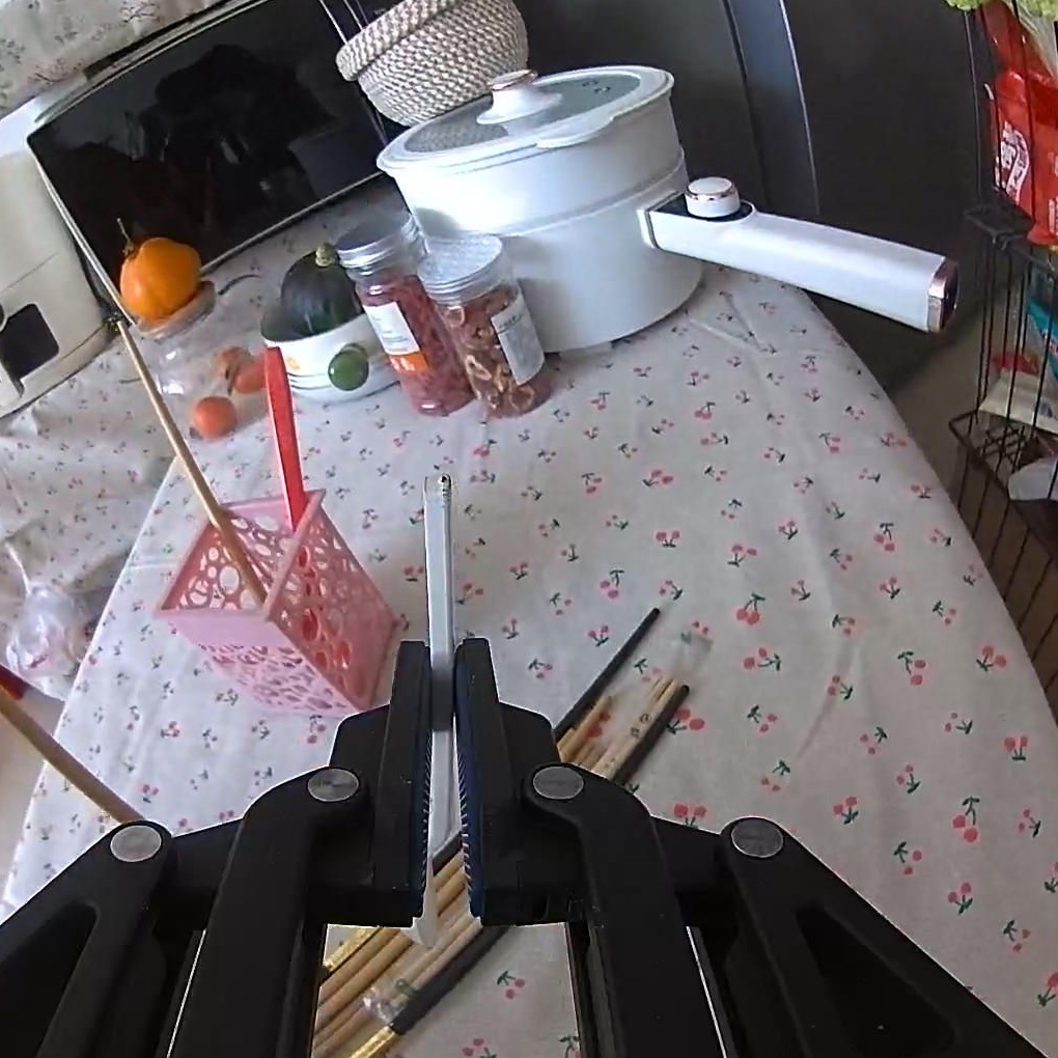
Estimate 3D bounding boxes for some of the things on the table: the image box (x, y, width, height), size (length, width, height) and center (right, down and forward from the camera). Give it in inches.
pink plastic basket: [159, 492, 237, 221]; [3.2, 3.1, 3.9]; [-4.9, 1.8, 12.3] in

